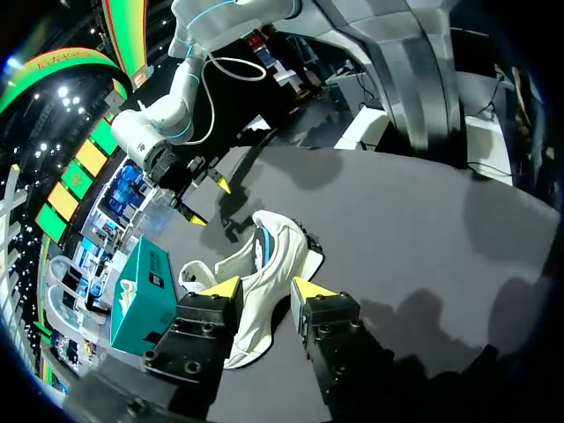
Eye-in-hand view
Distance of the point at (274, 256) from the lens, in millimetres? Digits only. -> 242
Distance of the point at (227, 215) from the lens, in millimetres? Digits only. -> 572
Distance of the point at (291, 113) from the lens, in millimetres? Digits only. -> 3050
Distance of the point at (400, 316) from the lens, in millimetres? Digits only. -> 168
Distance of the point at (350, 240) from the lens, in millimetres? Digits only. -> 286
